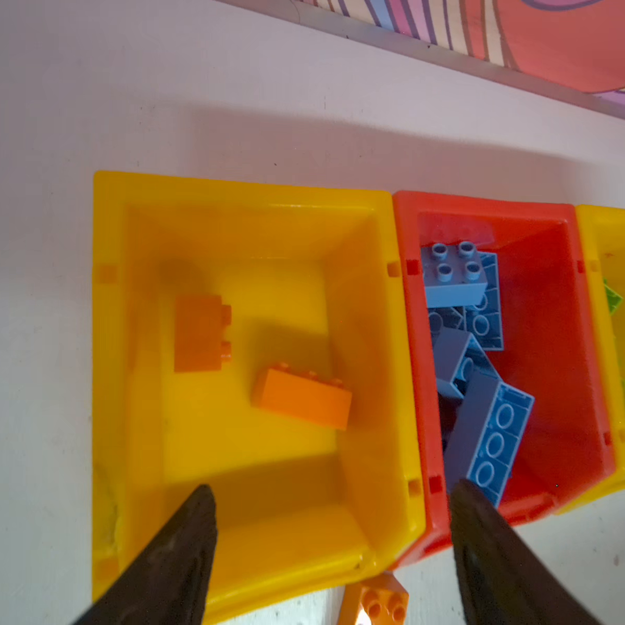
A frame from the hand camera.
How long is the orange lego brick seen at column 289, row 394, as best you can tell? 5.0 centimetres
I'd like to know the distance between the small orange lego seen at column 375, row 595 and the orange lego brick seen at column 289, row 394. 12.1 centimetres
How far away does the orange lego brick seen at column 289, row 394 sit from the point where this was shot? 17.6 centimetres
